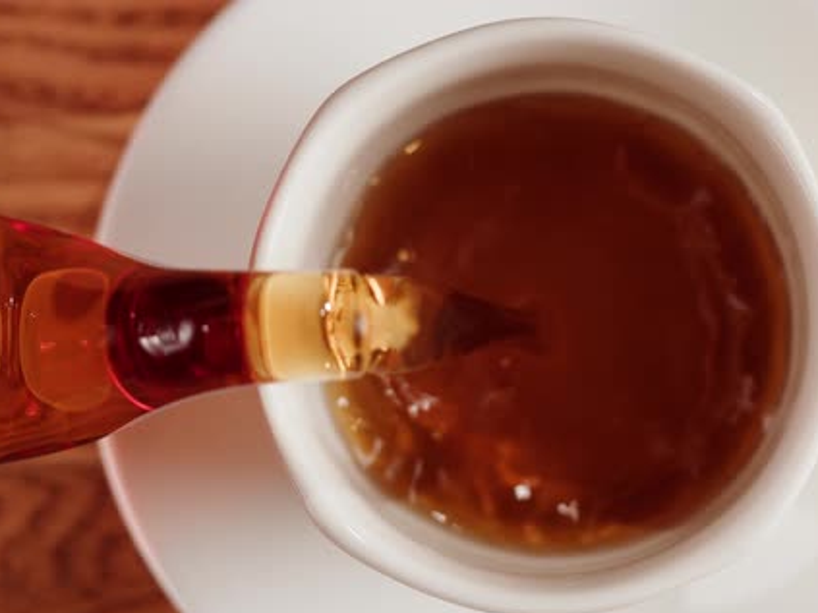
### What's the actual width across the cup rim seen at column 809, row 291?
3.3 inches

